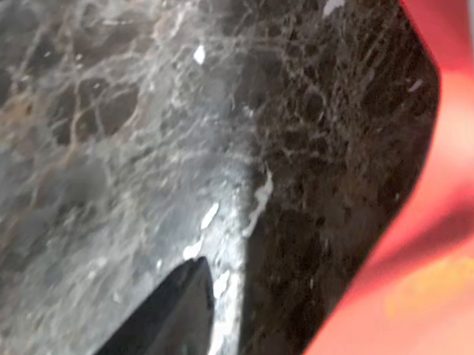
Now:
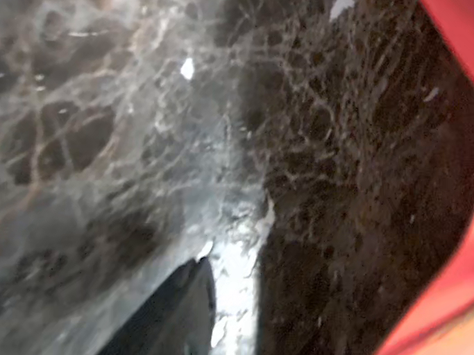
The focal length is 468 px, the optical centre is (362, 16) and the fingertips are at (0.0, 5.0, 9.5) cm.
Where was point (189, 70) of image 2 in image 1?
[201, 55]
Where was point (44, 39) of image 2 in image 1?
[83, 25]
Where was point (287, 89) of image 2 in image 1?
[285, 75]
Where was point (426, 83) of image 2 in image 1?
[410, 75]
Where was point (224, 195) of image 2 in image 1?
[229, 164]
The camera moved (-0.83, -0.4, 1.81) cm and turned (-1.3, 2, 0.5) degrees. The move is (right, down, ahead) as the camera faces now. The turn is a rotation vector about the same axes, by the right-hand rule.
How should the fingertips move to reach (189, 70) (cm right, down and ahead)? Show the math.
In image 1: (201, 55)
Lens distortion: small
Corrected for the turn = (201, 55) rotated by (1.3, -2, -0.5) degrees = (183, 46)
Disparity in y = 46 - 70 = -24 px
Pixels from centre = 46 - 16 = 30 px
Depth = (focal length × move down - pixels from centre × move ahead) / disparity = (468 × (-0.4) - 30 × 1.81) / (-24) = (-187.2 - 54.3) / (-24) = -241.5 / (-24) = 10.1 cm
Right of the camera = (x - centre x) × depth / focal length = (189 - 362) × 10.1 / 468 = -3.7 cm
Down from the camera = (y - centre y) × depth / focal length = (70 - 16) × 10.1 / 468 = 1.2 cm
From the fingertips = (right, down, depth) - fingertips = (-3.7, 1.2, 10.1) - (0.0, 5.0, 9.5) = (-3.7, -3.8, 0.6) cm
Between the fingers? no
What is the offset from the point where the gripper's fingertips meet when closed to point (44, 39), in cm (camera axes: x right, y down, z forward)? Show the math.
In image 1: (83, 25)
Lens distortion: small
Corrected for the turn = (83, 25) rotated by (1.3, -2, -0.5) degrees = (60, 17)
Disparity in y = 17 - 39 = -22 px
Pixels from centre = 17 - 16 = 1 px
Depth = (focal length × move down - pixels from centre × move ahead) / disparity = (468 × (-0.4) - 1 × 1.81) / (-22) = (-187.2 - 1.81) / (-22) = -189.01 / (-22) = 8.6 cm
Right of the camera = (x - centre x) × depth / focal length = (44 - 362) × 8.6 / 468 = -5.8 cm
Down from the camera = (y - centre y) × depth / focal length = (39 - 16) × 8.6 / 468 = 0.4 cm
From the fingertips = (right, down, depth) - fingertips = (-5.8, 0.4, 8.6) - (0.0, 5.0, 9.5) = (-5.8, -4.6, -0.9) cm
Between the fingers? no
